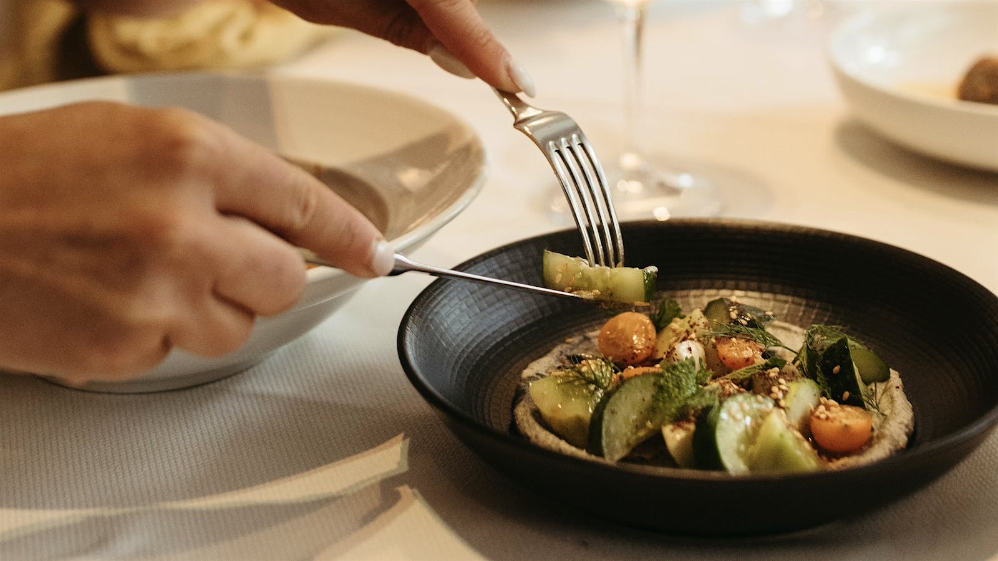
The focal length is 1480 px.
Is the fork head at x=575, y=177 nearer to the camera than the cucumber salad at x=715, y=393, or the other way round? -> The cucumber salad
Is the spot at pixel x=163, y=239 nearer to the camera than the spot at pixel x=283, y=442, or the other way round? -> The spot at pixel x=163, y=239
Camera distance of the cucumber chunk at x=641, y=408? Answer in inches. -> 17.9 inches
